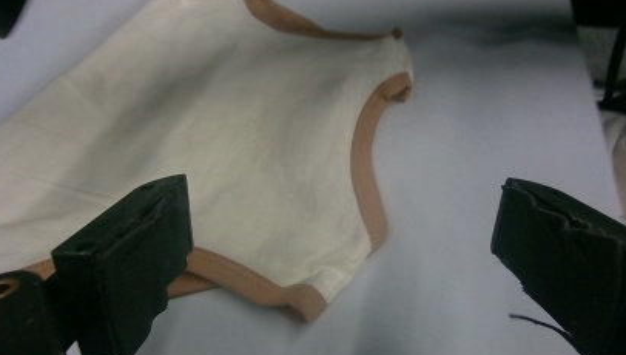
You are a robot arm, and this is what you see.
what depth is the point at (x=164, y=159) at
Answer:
197 mm.
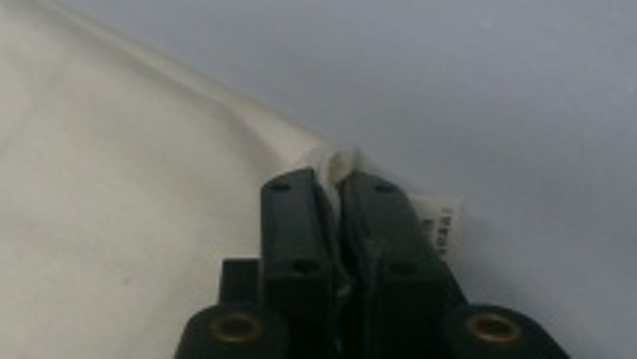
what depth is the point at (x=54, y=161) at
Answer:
123 mm.
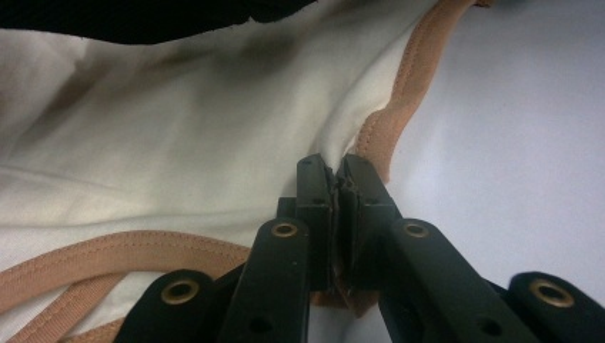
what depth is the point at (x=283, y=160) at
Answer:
127 mm.
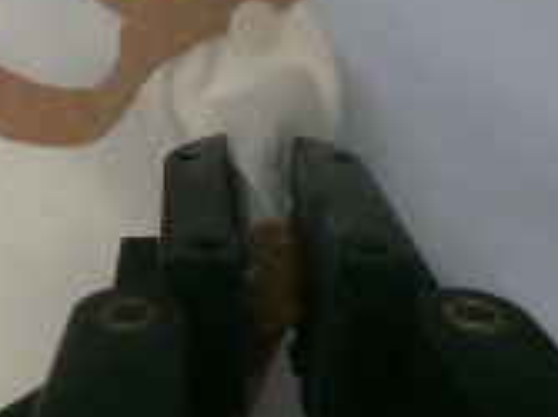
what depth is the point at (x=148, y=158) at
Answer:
110 mm.
